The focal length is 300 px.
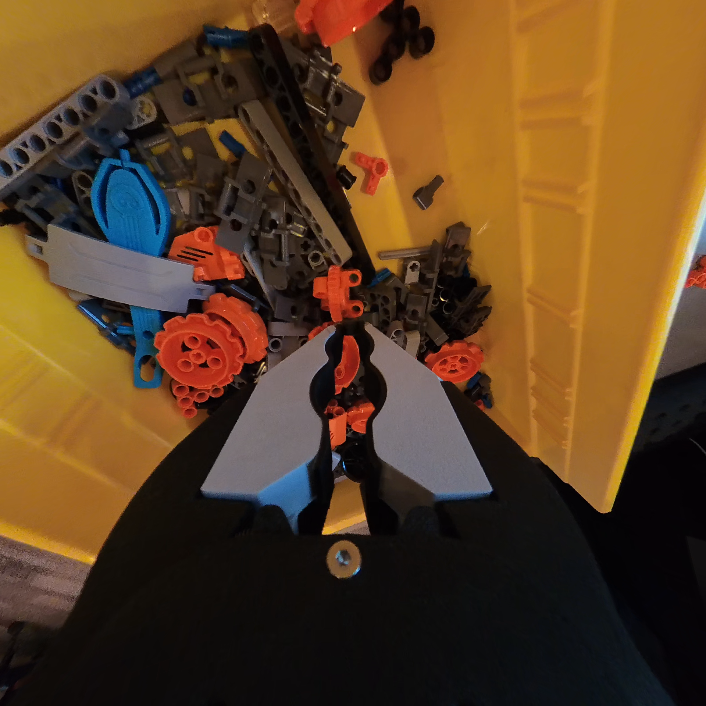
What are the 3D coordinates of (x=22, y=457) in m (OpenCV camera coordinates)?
(-0.112, 0.035, 0.100)

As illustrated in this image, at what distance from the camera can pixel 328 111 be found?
0.380ft

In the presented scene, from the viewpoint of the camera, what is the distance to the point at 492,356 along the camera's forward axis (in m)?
0.20

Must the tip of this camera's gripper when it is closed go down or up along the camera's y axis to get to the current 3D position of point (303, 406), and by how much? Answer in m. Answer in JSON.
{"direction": "down", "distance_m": 0.030}

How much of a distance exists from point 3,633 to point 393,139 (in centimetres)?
328.8

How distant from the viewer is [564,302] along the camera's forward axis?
0.388 ft

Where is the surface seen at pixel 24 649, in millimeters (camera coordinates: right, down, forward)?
(-2172, 1956, 1956)

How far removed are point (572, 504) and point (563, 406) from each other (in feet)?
0.86

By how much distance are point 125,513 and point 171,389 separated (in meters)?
0.11

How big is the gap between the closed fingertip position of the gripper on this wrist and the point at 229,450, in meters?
0.09

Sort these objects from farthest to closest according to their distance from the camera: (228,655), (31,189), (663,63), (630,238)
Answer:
(31,189)
(630,238)
(663,63)
(228,655)

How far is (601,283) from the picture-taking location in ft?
0.33

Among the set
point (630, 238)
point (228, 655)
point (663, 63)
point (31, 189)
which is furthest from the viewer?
point (31, 189)

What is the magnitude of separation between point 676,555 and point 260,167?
43.5 centimetres

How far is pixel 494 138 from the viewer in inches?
4.31

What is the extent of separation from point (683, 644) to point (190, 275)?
44.3 cm

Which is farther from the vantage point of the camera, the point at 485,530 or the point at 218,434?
the point at 218,434

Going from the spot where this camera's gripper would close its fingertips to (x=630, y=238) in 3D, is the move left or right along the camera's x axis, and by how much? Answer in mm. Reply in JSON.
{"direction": "right", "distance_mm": 79}

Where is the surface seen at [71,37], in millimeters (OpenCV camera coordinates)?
(-76, -85, 80)

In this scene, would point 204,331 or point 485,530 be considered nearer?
point 485,530

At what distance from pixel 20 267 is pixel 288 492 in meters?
0.14

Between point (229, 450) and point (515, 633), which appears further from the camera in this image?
point (229, 450)

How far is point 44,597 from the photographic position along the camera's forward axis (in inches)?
66.15

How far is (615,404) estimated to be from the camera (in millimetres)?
120

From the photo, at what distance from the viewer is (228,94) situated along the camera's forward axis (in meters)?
0.11

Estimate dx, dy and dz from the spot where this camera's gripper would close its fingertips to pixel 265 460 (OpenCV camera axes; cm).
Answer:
(-2.0, 4.0, -8.2)

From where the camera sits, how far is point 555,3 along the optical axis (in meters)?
0.07
